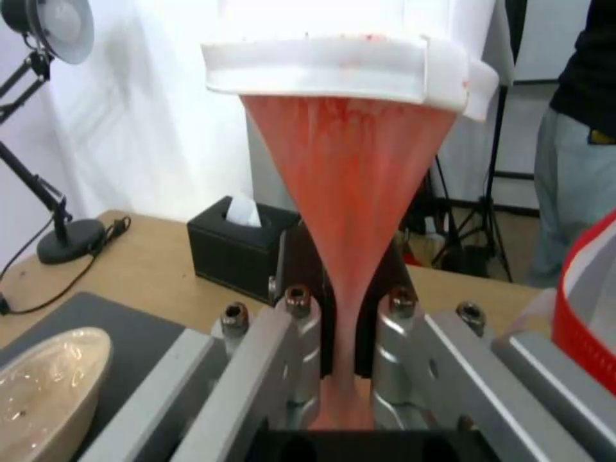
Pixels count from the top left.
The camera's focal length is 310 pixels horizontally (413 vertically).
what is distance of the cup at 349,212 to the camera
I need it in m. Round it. Roughly 0.09 metres.
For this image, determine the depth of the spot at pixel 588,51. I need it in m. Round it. Roughly 0.72 metres.
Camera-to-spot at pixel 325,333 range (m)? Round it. Roughly 0.10 metres.
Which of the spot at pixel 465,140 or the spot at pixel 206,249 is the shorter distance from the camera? The spot at pixel 206,249.
